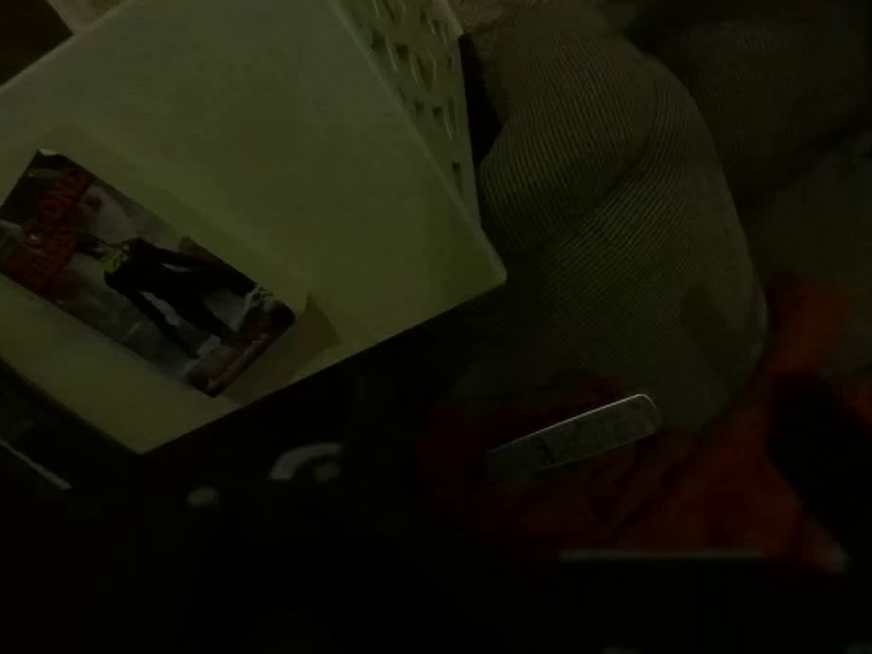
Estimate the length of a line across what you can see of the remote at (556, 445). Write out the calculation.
True size ≈ 16.4 cm
Edges: (487, 470), (658, 409)
Size in pixels = sqrt((658 - 487)^2 + (470 - 409)^2) = 182 px
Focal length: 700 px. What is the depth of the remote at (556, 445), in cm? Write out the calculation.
Distance from the camera = focal length * true size / size in pixels = 700 * 16.4 / 182 = 63.1 cm
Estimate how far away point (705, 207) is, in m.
0.641
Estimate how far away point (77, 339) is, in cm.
49.9
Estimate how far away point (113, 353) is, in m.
0.506
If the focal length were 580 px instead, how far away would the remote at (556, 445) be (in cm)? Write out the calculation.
Distance from the camera = focal length * true size / size in pixels = 580 * 16.4 / 182 = 52.3 cm
